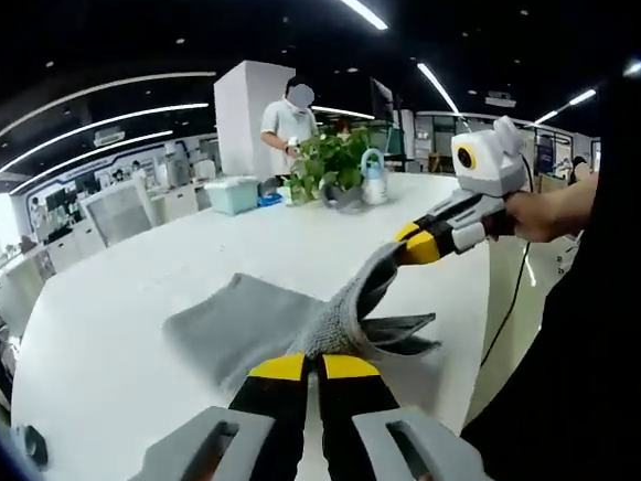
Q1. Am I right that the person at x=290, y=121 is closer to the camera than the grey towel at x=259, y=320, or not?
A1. No.

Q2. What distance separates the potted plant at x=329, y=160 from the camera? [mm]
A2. 818 millimeters, roughly.

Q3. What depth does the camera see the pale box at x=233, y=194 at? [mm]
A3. Around 885 millimeters.

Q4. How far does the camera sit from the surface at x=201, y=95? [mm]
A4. 3674 millimeters from the camera.

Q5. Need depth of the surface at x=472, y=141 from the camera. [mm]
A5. About 182 millimeters from the camera.

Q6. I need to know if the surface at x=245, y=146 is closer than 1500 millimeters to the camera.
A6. No.

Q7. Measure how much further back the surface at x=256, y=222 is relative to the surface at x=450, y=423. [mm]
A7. Approximately 631 millimeters.

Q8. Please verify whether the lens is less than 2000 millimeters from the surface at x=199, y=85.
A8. No.

